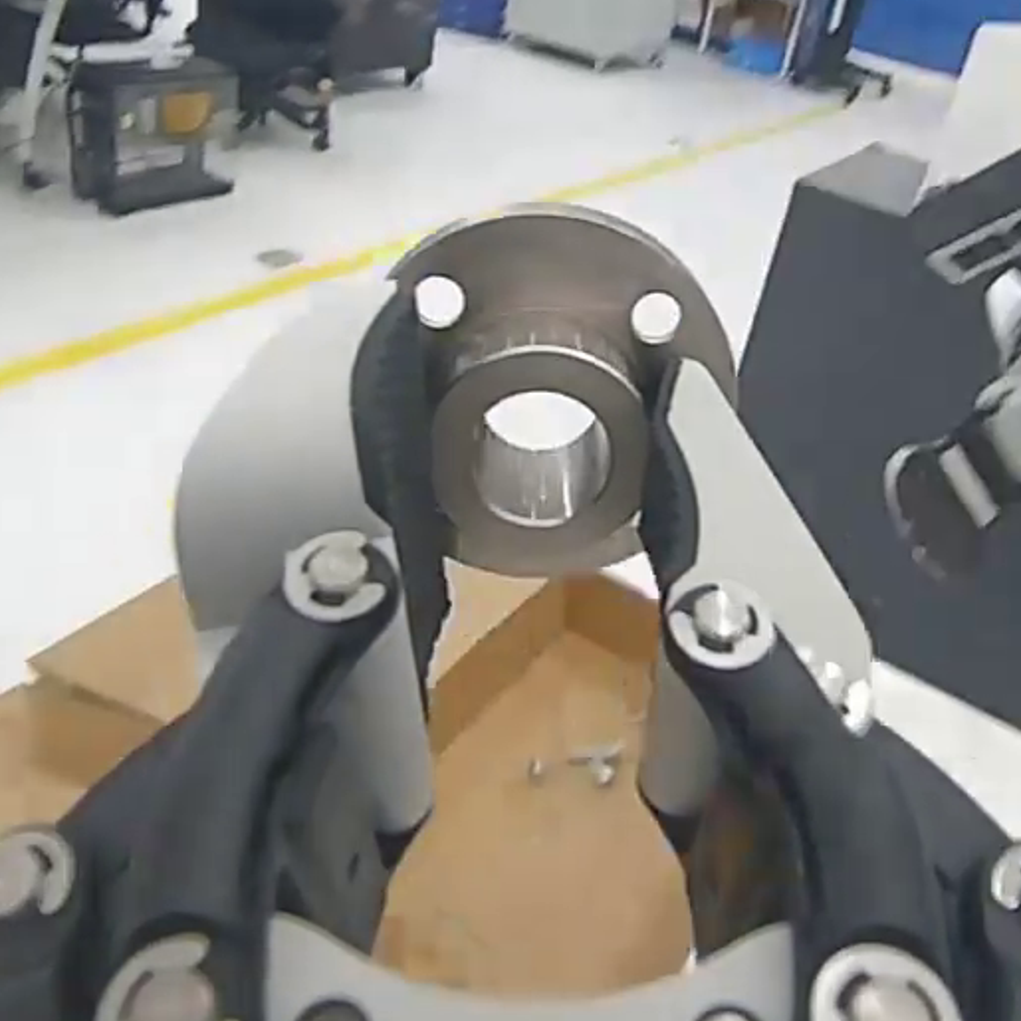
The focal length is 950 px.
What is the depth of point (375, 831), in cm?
9.7
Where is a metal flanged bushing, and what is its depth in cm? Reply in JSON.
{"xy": [558, 322], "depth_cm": 13.0}
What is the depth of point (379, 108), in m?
4.615
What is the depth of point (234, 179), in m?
3.518
